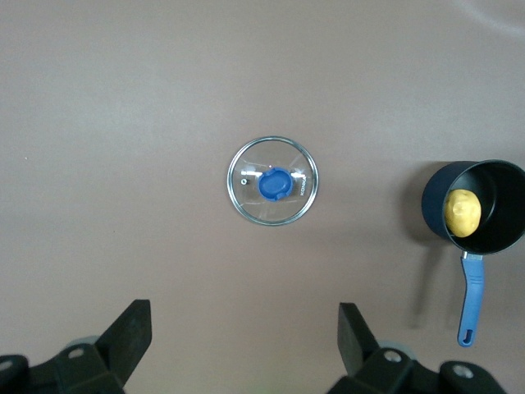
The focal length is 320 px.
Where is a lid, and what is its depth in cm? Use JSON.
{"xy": [271, 180], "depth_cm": 56.9}
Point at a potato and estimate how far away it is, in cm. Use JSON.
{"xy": [462, 212], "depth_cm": 56.1}
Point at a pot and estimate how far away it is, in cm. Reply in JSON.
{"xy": [497, 208], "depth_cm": 61.1}
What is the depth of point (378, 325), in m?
0.67
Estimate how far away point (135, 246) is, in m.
0.62
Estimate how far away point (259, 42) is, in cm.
57.5
